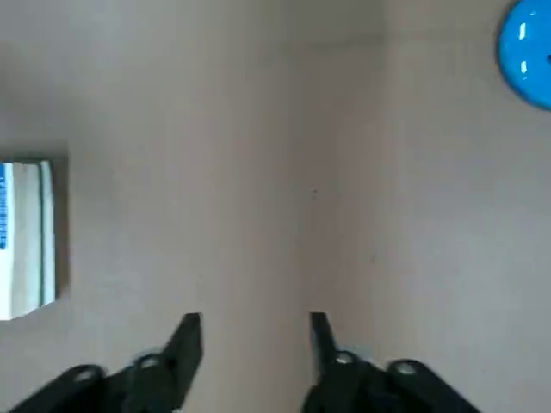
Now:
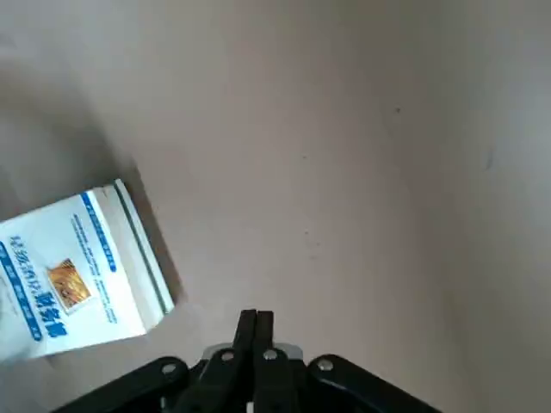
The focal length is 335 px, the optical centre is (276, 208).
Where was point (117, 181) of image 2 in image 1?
[43, 163]
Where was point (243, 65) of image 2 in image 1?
[198, 107]
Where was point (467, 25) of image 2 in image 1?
[382, 147]
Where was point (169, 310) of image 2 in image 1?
[47, 303]
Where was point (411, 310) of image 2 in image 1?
[272, 367]
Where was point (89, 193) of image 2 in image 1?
[7, 165]
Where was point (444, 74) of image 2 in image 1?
[356, 177]
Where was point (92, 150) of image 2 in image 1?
[30, 125]
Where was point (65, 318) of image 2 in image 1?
out of view
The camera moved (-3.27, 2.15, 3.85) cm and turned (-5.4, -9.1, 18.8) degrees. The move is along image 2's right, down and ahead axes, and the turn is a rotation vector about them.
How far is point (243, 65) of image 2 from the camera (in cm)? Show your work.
Same point in image 1: (198, 107)
Lens distortion: small
Without the rotation = (198, 107) rotated by (5.4, 9.1, -18.8) degrees = (217, 98)
Disparity in y = 98 - 65 = 33 px
Pixels from centre = 98 - 208 = -110 px
Depth = (focal length * move down - pixels from centre * move ahead) / disparity = (335 * 2.15 - (-110) * 3.85) / 33 = (720.25 - (-423.5)) / 33 = 1143.75 / 33 = 34.7 cm
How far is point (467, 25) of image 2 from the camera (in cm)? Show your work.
Same point in image 1: (382, 147)
Lens distortion: small
Without the rotation = (382, 147) rotated by (5.4, 9.1, -18.8) degrees = (413, 66)
Disparity in x = 413 - 467 = -54 px
Pixels from centre = 413 - 276 = 137 px
Depth = (focal length * move right - pixels from centre * move ahead) / disparity = (335 * (-3.27) - 137 * 3.85) / (-54) = (-1095.45 - 527.45) / (-54) = -1622.9 / (-54) = 30.1 cm
